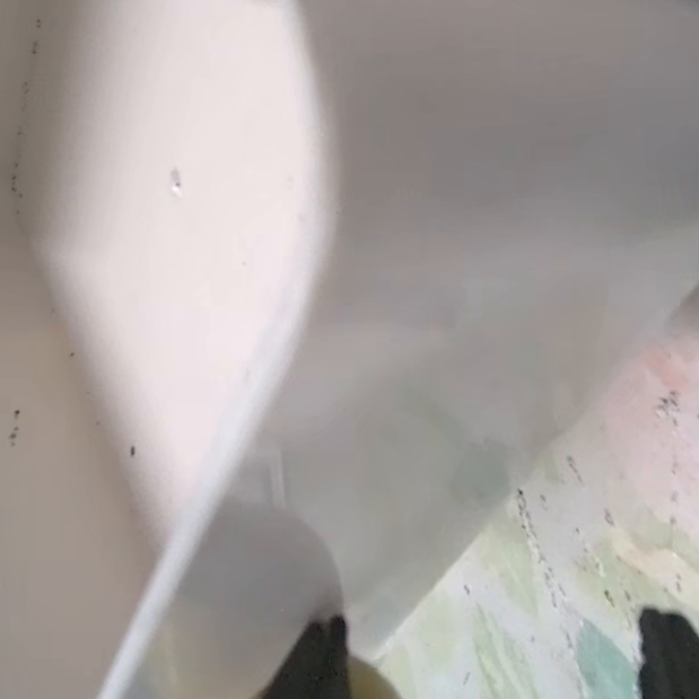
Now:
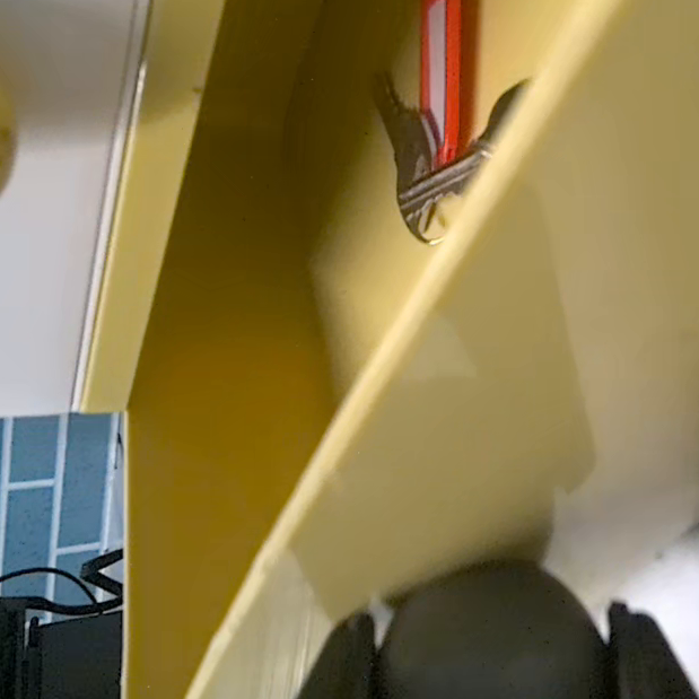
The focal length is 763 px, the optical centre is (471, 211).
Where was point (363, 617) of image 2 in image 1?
moved
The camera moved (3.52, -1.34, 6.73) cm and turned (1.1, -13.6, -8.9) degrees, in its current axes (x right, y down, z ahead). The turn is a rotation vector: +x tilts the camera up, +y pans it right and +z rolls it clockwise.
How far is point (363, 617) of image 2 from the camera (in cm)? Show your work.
Same point in image 1: it moved, so can't triangulate
Depth ≈ 9.2 cm
